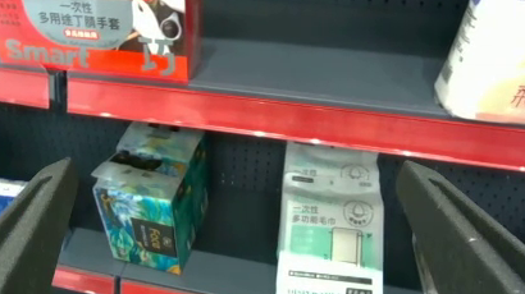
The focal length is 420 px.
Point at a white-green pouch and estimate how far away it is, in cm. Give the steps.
Position in the image: (329, 249)
Edge pixels: (281, 226), (382, 233)
Size in the image = sqrt((382 - 281)**2 + (233 - 226)**2) = 101 px
Real size ~ 16.4 cm
Distance = focal length * real size / size in the image = 420 * 16.4 / 101 = 68.2 cm
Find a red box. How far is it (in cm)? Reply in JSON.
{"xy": [87, 14], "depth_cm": 42.3}
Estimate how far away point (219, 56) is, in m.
0.499
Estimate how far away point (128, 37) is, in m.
0.430
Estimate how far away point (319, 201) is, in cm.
70.1
